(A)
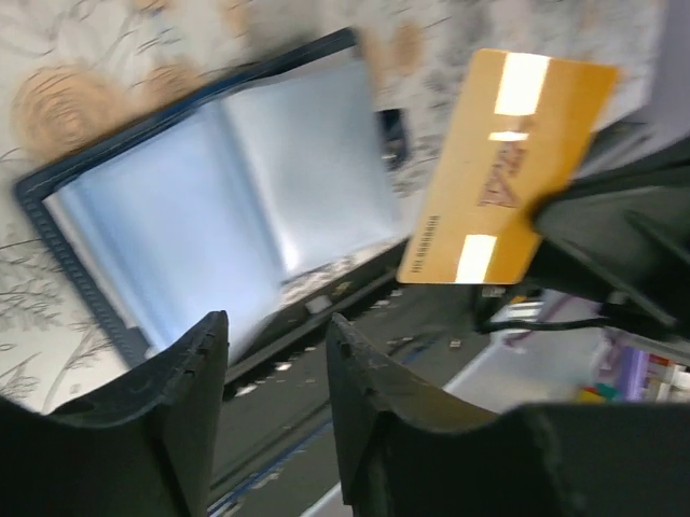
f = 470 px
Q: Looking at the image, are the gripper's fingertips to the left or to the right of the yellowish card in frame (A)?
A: left
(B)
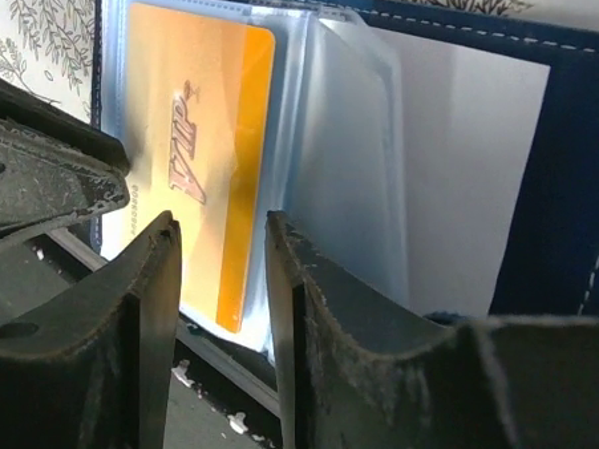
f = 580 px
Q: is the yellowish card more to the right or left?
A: left
